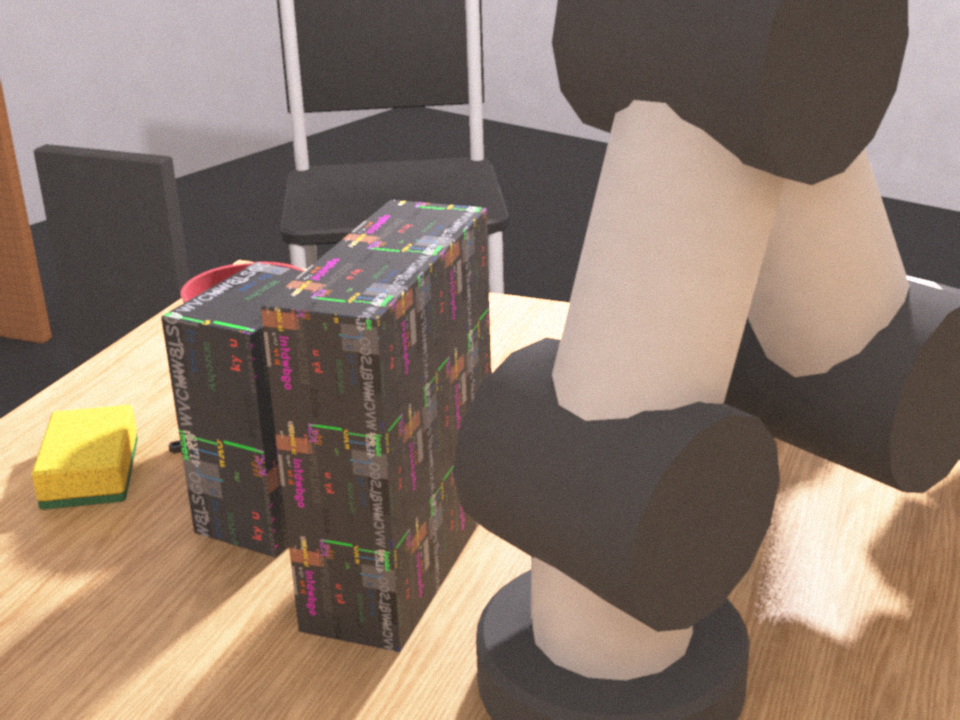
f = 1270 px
<question>Please tell me the depth of the box seen at x=378, y=415 as seen from the camera.</question>
<answer>623 millimeters</answer>
<question>Not the pixel distance, the real one: how far is the box seen at x=378, y=415 from the sponge seen at x=86, y=457?</question>
<answer>294 millimeters</answer>
<question>How far back from the lens is the sponge seen at x=86, y=457?</question>
<answer>829 millimeters</answer>
<question>Estimate depth: the spot at pixel x=590, y=515.</question>
<answer>550 millimeters</answer>
<question>Depth-wise, the spot at pixel x=427, y=491 or the spot at pixel x=710, y=327: which comes first?</question>
<answer>The spot at pixel x=710, y=327</answer>
<question>So how far away from us is the spot at pixel x=283, y=426 in this picture?</question>
<answer>646 millimeters</answer>
